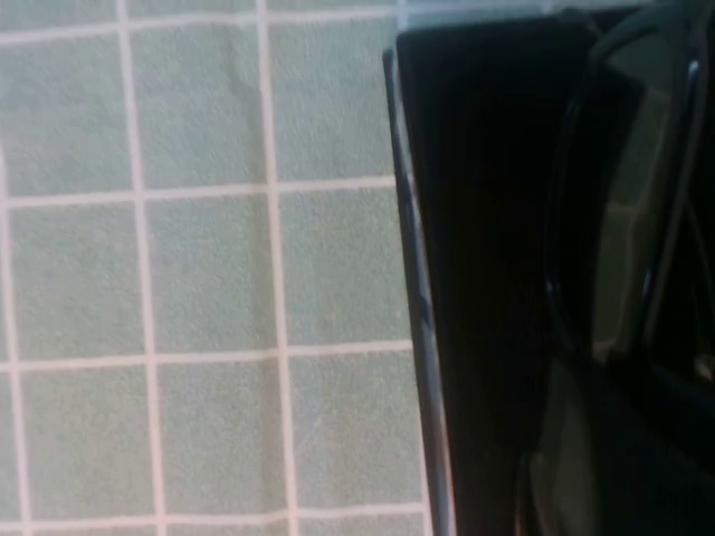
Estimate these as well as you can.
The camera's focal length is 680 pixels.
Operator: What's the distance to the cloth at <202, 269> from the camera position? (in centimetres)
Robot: 20.1cm, roughly.
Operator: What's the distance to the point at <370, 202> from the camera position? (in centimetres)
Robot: Depth: 20.0cm.
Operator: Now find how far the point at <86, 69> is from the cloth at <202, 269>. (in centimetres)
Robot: I get 6.7cm.
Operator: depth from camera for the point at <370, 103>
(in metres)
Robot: It's roughly 0.199m from the lens.
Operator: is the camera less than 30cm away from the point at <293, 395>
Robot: Yes.
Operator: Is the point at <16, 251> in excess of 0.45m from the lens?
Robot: No.
